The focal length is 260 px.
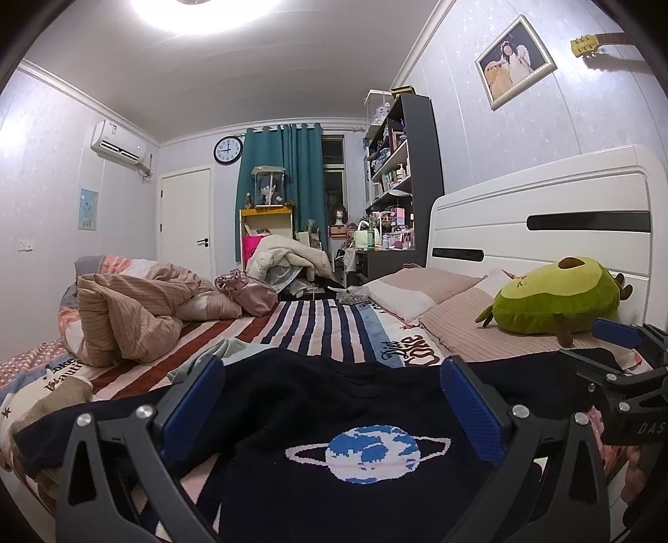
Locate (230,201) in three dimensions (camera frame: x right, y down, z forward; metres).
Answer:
(-1.340, -1.059, 3.048)

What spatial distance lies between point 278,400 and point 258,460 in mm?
108

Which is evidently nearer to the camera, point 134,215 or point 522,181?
point 522,181

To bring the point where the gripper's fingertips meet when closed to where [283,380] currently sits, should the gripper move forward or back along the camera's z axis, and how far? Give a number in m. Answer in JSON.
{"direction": "forward", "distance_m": 0.257}

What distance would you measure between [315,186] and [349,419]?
2969 mm

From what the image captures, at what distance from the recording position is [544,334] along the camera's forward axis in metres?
0.442

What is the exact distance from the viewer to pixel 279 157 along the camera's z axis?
2.930 metres

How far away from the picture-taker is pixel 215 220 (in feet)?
10.052

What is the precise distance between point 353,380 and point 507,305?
41.8 centimetres

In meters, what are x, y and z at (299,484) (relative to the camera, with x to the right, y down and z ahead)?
(-0.045, 0.271, 0.262)

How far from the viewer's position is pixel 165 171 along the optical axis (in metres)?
2.896

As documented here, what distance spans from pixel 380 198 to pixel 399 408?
2305 millimetres

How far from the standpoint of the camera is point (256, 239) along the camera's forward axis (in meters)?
2.832

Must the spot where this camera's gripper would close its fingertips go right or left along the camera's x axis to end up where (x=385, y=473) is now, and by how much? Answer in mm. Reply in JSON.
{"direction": "right", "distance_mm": 74}

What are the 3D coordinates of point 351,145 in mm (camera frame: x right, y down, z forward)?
(250, -1834, 3094)

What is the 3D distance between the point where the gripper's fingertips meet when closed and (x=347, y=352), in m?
0.658

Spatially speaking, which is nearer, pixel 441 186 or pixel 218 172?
pixel 441 186

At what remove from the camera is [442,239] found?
1.442 meters

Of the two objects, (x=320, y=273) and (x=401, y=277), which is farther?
(x=320, y=273)

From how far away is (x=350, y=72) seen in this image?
195.4cm

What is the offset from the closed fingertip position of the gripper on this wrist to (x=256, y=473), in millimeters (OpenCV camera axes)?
(-101, 221, 130)

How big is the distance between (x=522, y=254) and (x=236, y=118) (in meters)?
3.440

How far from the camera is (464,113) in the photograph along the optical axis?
118.2 centimetres

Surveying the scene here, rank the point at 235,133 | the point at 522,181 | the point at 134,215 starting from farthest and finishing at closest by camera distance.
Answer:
the point at 235,133, the point at 134,215, the point at 522,181

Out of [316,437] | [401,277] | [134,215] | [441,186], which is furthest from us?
[134,215]

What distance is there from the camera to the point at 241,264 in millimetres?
3091

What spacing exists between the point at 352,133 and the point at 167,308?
3.220m
